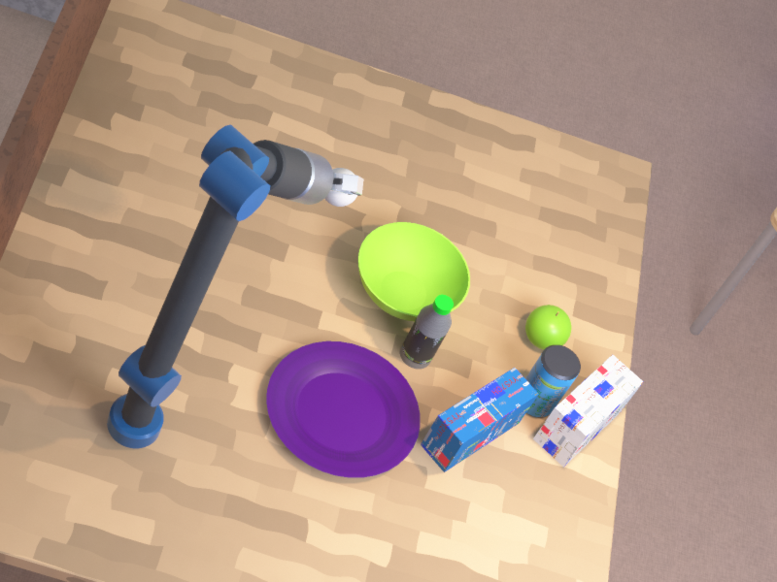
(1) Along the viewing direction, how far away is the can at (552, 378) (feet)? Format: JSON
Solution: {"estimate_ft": 8.5}
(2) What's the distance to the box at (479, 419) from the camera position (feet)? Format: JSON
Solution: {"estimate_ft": 8.3}
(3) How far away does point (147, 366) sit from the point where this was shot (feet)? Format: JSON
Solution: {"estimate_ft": 7.6}
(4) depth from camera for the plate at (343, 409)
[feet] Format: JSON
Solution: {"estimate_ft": 8.5}
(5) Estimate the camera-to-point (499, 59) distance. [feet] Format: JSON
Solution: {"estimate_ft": 14.5}
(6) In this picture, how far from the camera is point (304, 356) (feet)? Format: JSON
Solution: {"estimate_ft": 8.6}
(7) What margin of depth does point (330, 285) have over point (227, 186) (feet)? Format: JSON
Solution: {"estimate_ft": 2.2}
